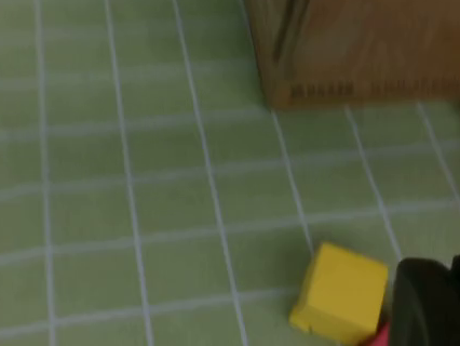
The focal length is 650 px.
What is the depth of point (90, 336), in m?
0.342
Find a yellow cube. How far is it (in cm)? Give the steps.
Pixel: (338, 305)
Opposite edges: (327, 337), (358, 254)
Span in pixels = √((358 − 327)² + (337 − 254)²) = 89 px
True span ≈ 4.7 cm
Depth = focal length × true span ÷ span in pixels = 650 × 4.7 ÷ 89 = 34.3 cm
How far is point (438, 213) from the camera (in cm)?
39.7
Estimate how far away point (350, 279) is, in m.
0.332
